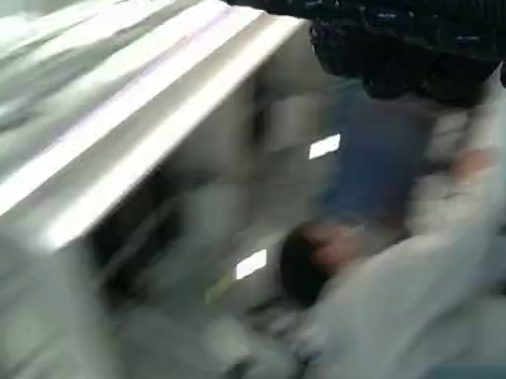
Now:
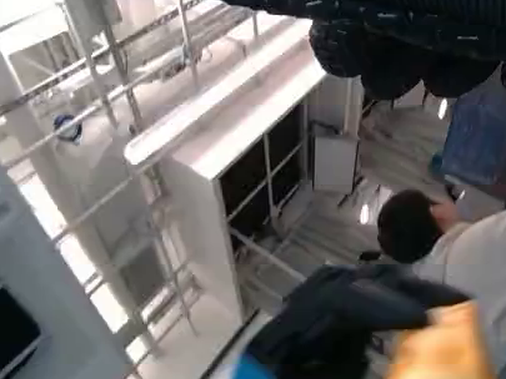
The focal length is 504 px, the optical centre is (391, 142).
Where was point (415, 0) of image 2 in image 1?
on the gripper
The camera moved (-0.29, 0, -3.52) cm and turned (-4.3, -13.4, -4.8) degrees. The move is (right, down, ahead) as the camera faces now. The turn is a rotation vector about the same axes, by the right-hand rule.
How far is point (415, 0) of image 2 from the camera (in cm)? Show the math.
In image 1: it moves with the camera, so can't triangulate
Depth ≈ 7.8 cm
